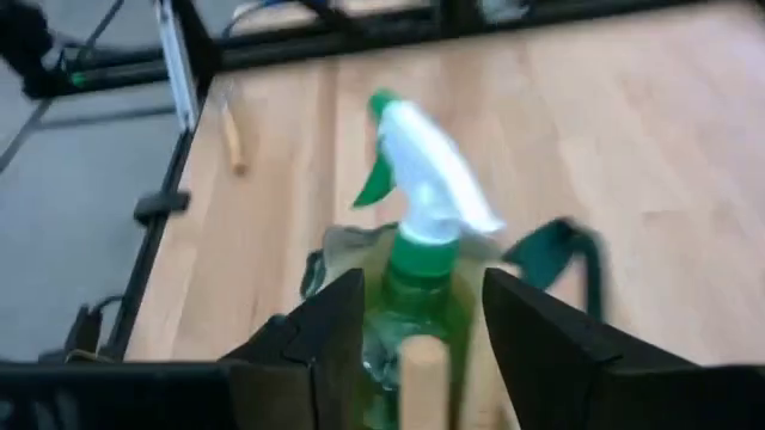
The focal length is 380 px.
> Where in the image do you see a wooden handle, and how far from the camera (in mm)?
417,370, 160 mm
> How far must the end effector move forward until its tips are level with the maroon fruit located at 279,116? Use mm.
I'd need a view that shows the maroon fruit, and this one doesn't.
